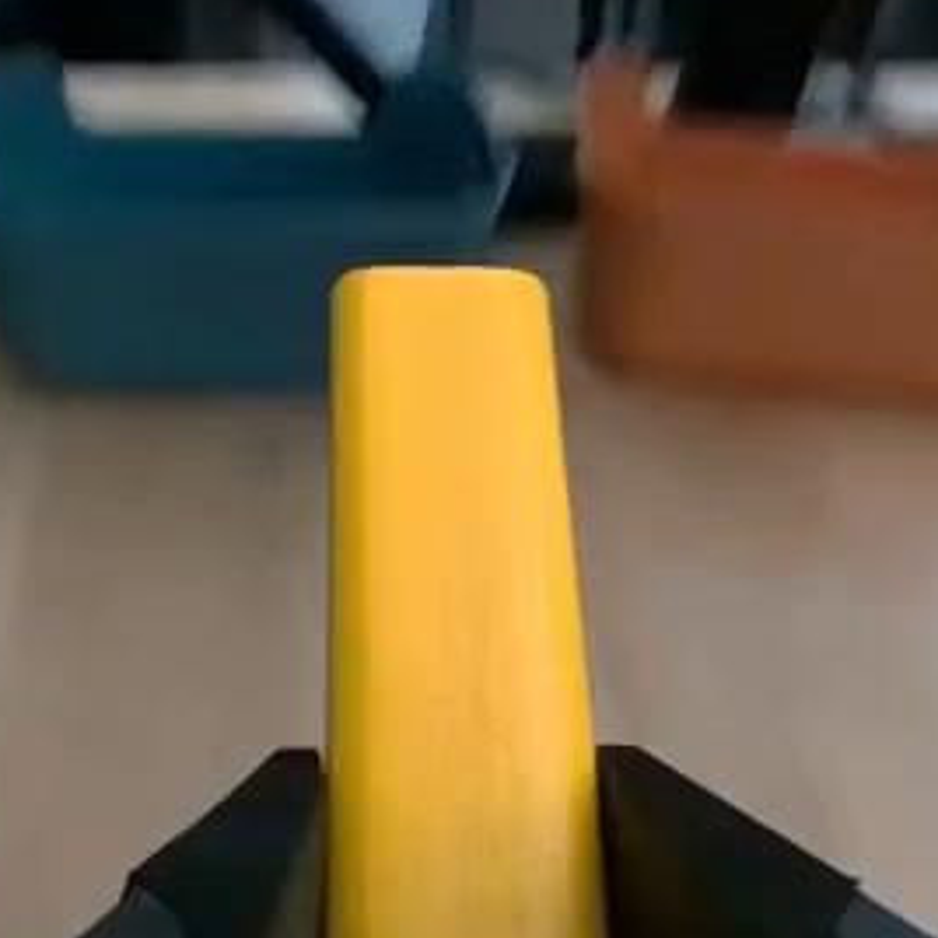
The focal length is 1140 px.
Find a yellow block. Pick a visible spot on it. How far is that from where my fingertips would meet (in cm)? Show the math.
Where the fingertips would meet: pixel (459, 791), depth ≈ 10.9 cm
Yellow block: pixel (463, 803), depth ≈ 9.3 cm
Forward = object depth - fingertip depth = 9.3 - 10.9 = -1.6 cm
Right of the fingertips ≈ -0.1 cm
Down from the fingertips ≈ -0.2 cm
Straight-line distance = sqrt(forward^2 + right^2 + down^2) = sqrt((-1.6)^2 + (-0.1)^2 + (-0.2)^2) = 1.6 cm
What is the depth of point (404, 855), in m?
0.09
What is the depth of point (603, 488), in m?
0.40
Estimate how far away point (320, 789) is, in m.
0.09
